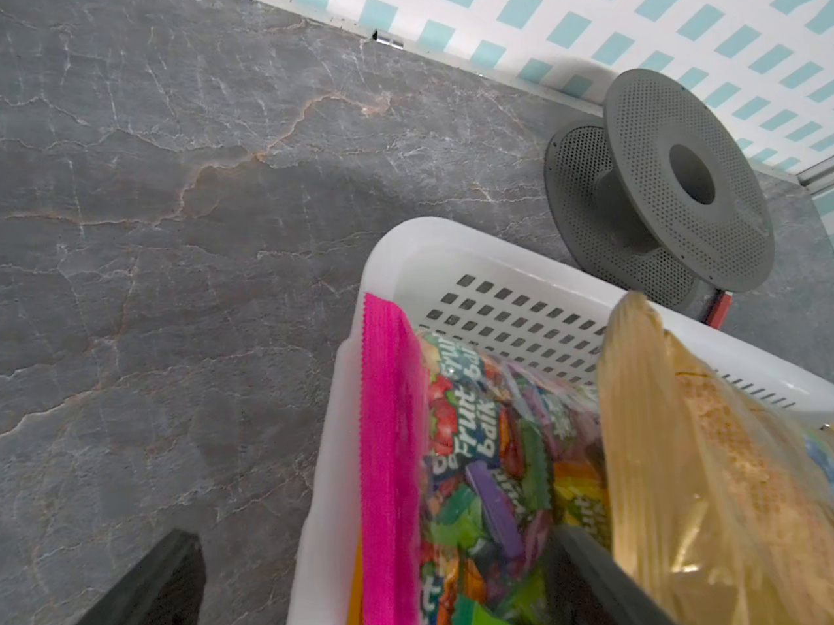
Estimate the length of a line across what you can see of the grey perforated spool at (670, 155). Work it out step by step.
Physical span ≈ 19.5 cm
Edge pixels: (618, 77), (757, 285)
Span in pixels = √((757 − 618)² + (285 − 77)²) = 250 px
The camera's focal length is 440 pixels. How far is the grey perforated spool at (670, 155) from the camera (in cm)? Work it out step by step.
Depth = focal length × physical span ÷ span in pixels = 440 × 19.5 ÷ 250 = 34.3 cm
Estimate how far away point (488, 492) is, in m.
0.14
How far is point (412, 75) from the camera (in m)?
0.37
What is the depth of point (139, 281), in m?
0.23
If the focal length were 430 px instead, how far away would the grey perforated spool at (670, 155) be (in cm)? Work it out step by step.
Depth = focal length × physical span ÷ span in pixels = 430 × 19.5 ÷ 250 = 33.5 cm
